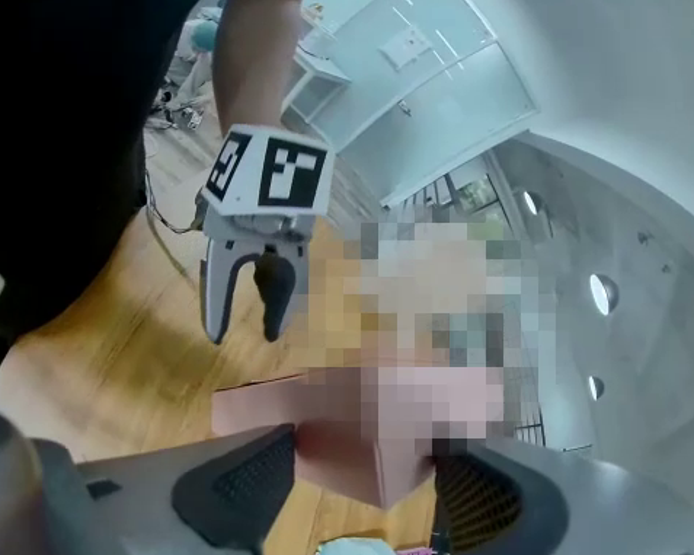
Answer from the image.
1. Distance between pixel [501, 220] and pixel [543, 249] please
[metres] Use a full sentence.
A string stretched from pixel [501, 220] to pixel [543, 249] would measure 1.881 m.
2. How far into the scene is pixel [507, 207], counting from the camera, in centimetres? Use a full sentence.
In camera coordinates, pixel [507, 207] has a depth of 505.1 cm.
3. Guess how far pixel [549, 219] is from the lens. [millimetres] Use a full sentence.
In this image, the depth of pixel [549, 219] is roughly 3763 mm.
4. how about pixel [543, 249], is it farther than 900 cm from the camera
no
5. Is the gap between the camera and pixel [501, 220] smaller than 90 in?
no
